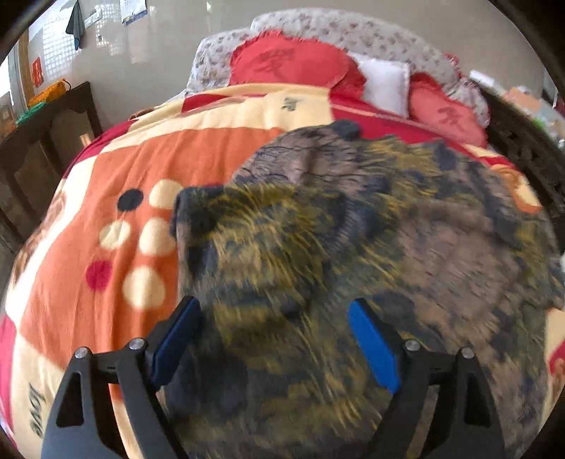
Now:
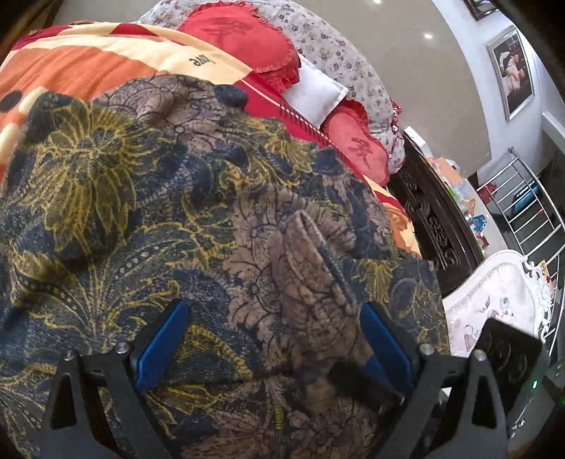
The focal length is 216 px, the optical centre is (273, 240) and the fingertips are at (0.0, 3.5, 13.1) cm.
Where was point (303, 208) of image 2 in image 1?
[448, 211]
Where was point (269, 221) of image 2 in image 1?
[426, 231]
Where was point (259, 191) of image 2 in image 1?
[412, 209]
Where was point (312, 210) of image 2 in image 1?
[454, 209]
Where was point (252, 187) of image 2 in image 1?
[407, 208]
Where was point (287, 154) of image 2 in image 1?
[416, 165]
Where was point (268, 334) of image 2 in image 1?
[448, 327]
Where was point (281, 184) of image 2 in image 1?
[424, 195]
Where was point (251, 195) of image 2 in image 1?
[408, 215]
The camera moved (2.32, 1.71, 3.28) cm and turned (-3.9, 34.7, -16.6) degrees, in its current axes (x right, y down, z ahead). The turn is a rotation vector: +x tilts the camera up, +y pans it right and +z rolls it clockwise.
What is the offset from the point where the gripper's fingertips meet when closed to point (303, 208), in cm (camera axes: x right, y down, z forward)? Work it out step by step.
Same point in image 1: (448, 211)
Lens distortion: too large to triangulate
Depth by eye: about 16.0 cm
Right of the camera = (x - centre x) * depth / focal length = (303 - 273) * 16.0 / 216 = 2.2 cm
Down from the camera = (y - centre y) * depth / focal length = (208 - 240) * 16.0 / 216 = -2.4 cm
From the fingertips = (right, down, depth) - fingertips = (2.2, -2.4, 16.0) - (0.0, 3.5, 13.1) = (2.2, -5.9, 2.9) cm
Between the fingers? no
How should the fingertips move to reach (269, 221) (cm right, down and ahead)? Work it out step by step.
Same point in image 1: (426, 231)
Lens distortion: too large to triangulate
Depth by eye: about 14.9 cm
Right of the camera = (x - centre x) * depth / focal length = (269 - 273) * 14.9 / 216 = -0.3 cm
Down from the camera = (y - centre y) * depth / focal length = (221 - 240) * 14.9 / 216 = -1.3 cm
From the fingertips = (right, down, depth) - fingertips = (-0.3, -1.3, 14.9) - (0.0, 3.5, 13.1) = (-0.3, -4.8, 1.8) cm
Between the fingers? no
